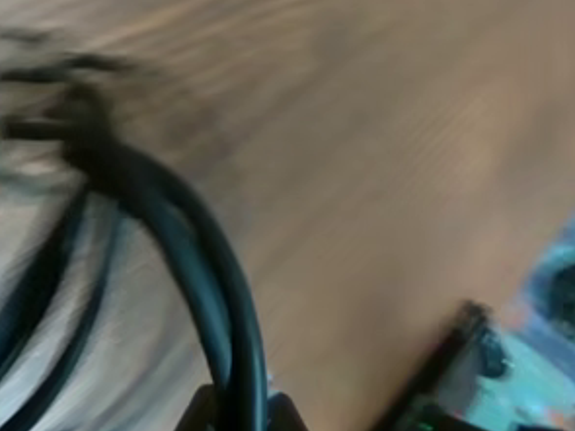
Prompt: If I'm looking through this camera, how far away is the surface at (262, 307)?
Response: 15.9 inches

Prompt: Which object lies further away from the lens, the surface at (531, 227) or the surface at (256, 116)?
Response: The surface at (531, 227)

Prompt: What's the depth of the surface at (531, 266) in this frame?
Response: 28.9 inches

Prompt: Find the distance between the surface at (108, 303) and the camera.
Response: 12.5 inches

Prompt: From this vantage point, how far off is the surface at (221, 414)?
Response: 3.2 inches

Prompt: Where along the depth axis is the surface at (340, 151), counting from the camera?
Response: 17.2 inches

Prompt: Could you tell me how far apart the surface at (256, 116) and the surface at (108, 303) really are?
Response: 5.4 inches

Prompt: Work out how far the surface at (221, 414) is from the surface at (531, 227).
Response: 27.2 inches

